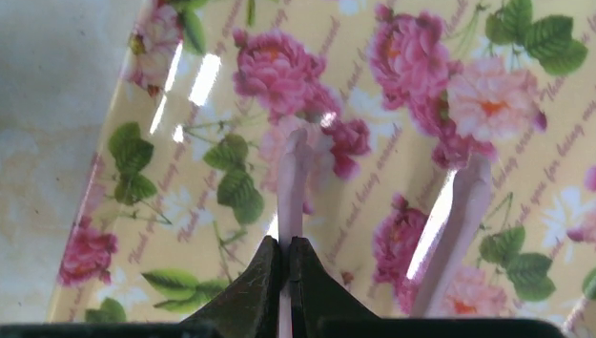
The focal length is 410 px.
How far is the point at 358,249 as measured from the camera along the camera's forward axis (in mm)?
166

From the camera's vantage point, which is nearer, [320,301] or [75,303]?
[320,301]

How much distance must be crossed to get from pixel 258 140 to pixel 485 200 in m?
0.09

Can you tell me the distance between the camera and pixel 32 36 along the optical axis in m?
0.17

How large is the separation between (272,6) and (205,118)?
0.163ft

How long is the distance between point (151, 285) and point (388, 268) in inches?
4.09

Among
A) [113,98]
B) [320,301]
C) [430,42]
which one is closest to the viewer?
[320,301]

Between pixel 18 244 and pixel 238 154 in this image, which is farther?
pixel 18 244

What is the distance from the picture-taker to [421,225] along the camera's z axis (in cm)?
16.1

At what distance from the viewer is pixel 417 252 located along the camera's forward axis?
0.16 m

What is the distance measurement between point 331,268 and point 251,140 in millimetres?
62

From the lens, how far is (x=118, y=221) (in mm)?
178

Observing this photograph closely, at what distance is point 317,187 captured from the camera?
0.537 ft

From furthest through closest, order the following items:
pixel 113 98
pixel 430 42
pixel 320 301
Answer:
pixel 113 98 > pixel 430 42 > pixel 320 301

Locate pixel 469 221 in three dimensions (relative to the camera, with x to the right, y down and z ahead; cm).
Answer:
(6.7, 2.1, 15.9)

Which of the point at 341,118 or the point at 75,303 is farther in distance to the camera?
the point at 75,303

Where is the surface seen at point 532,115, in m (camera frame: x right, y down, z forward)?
(0.086, -0.020, 0.150)

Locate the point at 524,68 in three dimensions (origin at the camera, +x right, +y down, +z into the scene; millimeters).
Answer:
(82, -36, 148)

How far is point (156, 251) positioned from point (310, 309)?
0.383 feet

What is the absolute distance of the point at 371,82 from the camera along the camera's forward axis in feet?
0.51

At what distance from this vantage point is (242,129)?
16.4 centimetres

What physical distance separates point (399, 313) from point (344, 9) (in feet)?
0.40

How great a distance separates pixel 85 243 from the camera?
0.561 feet
